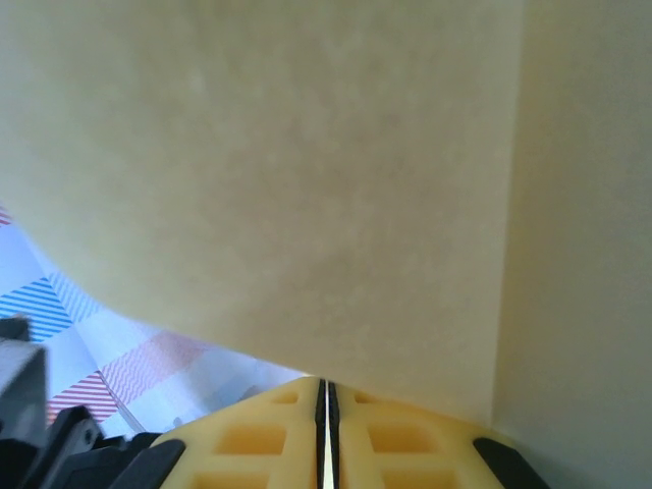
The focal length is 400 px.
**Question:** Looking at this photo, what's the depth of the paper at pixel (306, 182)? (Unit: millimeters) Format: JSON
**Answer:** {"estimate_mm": 59}

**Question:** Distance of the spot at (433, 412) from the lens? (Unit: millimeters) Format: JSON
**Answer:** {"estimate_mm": 71}

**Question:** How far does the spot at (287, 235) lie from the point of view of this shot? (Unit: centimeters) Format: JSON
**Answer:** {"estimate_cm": 6.5}

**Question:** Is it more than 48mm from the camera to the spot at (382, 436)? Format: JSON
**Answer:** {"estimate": true}

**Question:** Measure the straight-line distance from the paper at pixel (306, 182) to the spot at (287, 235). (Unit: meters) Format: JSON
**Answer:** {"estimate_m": 0.010}

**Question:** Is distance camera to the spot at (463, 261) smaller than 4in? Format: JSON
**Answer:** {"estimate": true}

